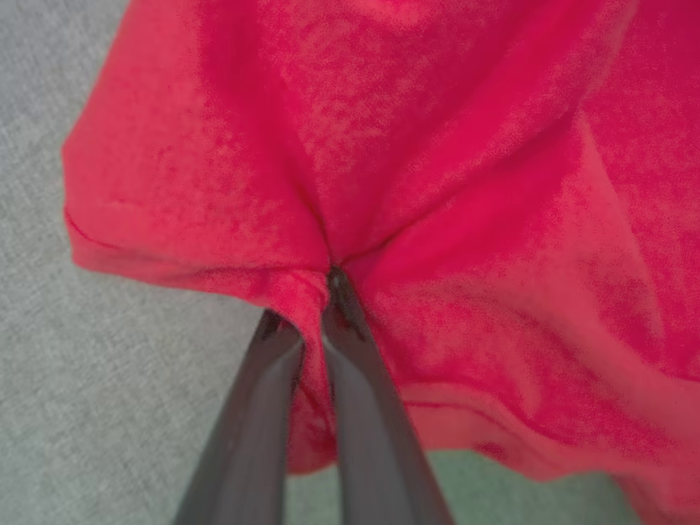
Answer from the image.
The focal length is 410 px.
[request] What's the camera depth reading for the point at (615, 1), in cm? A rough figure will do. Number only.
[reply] 9
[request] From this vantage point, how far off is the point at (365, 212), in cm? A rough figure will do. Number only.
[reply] 10
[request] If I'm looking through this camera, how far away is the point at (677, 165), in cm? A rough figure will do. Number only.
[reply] 11
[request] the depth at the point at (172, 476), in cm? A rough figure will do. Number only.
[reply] 10
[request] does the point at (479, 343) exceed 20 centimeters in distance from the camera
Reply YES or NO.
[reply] NO.
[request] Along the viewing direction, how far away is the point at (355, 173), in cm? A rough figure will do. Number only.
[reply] 9
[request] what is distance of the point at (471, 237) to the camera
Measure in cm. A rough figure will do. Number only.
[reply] 10
